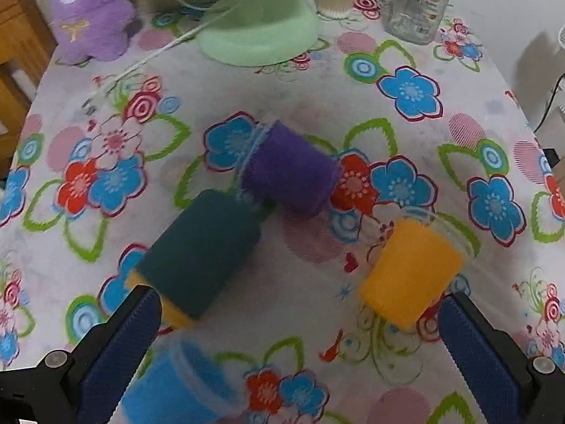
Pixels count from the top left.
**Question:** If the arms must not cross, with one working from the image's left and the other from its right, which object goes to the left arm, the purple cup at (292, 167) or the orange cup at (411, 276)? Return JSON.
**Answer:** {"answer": "the purple cup"}

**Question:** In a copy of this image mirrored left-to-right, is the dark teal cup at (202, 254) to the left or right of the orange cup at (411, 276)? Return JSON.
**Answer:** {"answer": "right"}

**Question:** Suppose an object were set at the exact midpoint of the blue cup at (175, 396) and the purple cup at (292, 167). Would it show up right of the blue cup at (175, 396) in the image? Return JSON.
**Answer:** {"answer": "yes"}

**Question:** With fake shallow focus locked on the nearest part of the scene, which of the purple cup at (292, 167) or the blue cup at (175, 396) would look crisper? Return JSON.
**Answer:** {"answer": "the blue cup"}

